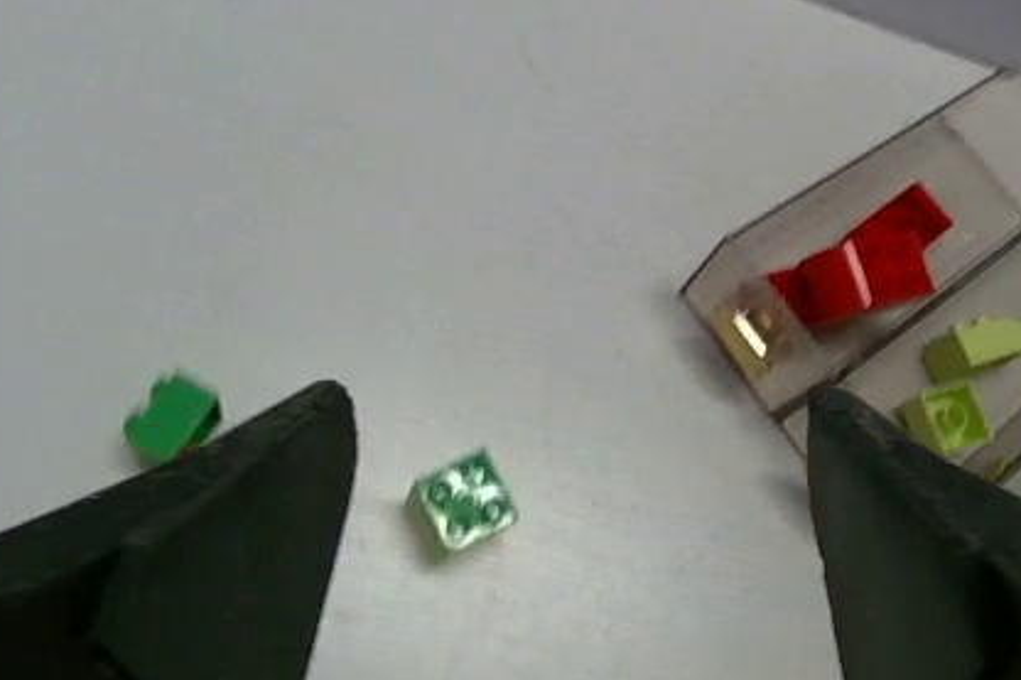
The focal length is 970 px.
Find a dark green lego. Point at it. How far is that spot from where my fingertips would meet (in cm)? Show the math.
Where the fingertips would meet: at (577, 407), depth: about 14.9 cm
Dark green lego: at (180, 413), depth: about 36.7 cm
Forward = object depth - fingertip depth = 36.7 - 14.9 = 21.8 cm
Right of the fingertips: about -16.0 cm
Down from the fingertips: about 2.7 cm
Total distance = sqrt(forward^2 + right^2 + down^2) = sqrt(21.8^2 + (-16.0)^2 + 2.7^2) = 27.2 cm
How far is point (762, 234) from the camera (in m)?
0.509
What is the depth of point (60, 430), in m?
0.379
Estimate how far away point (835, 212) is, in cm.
53.2
